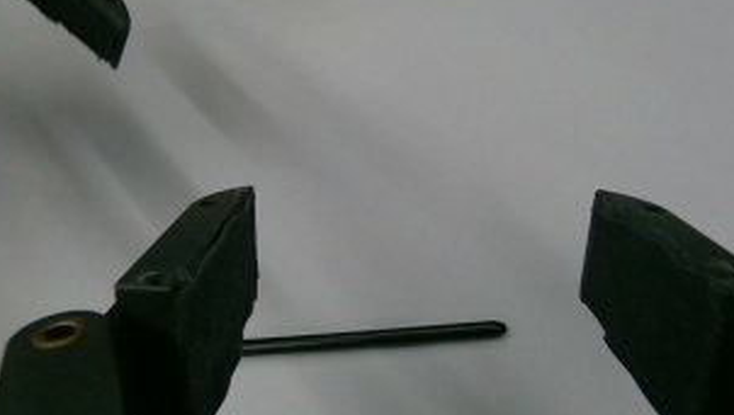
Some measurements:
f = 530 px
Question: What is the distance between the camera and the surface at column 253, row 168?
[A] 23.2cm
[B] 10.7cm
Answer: A

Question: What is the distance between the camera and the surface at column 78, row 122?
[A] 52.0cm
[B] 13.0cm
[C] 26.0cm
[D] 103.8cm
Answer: C

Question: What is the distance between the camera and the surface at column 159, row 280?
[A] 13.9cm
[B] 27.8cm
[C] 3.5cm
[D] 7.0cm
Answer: D

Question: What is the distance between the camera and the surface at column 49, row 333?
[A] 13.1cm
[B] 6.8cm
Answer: B

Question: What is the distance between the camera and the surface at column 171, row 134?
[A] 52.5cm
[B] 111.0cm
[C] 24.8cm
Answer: C

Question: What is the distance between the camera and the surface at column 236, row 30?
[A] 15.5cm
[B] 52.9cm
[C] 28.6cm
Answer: C

